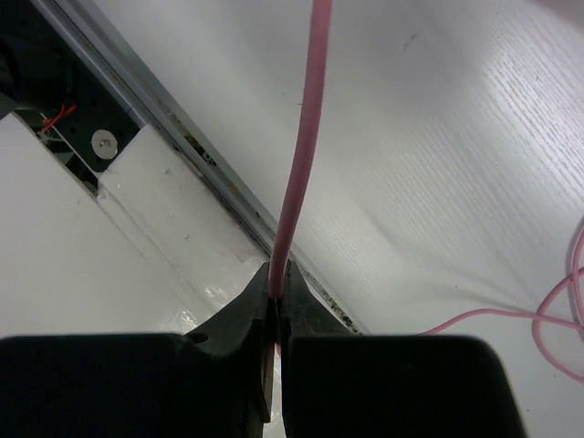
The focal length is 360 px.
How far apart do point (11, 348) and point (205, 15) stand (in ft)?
1.108

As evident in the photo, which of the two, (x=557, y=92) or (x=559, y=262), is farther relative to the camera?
(x=559, y=262)

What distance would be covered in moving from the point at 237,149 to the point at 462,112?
0.194 m

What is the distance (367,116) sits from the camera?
0.986ft

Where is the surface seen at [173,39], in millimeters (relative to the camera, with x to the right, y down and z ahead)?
(-108, -163, 321)

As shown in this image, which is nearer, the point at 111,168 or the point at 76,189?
the point at 111,168

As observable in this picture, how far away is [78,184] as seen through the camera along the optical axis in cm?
39.7

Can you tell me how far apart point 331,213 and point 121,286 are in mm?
266

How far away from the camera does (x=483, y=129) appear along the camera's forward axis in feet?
0.925

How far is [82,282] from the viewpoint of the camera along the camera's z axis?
435 mm

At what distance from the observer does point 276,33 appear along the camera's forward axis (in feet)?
0.979

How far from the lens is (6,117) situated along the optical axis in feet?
1.292

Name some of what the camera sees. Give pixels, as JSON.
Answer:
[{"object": "thin pink cable", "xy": [306, 138]}]

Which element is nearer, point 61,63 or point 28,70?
point 28,70

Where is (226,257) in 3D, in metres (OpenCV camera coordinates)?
(-0.069, 0.037, 0.372)

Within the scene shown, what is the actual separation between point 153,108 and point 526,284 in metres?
0.376

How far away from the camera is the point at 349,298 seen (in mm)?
353

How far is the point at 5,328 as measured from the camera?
495 mm
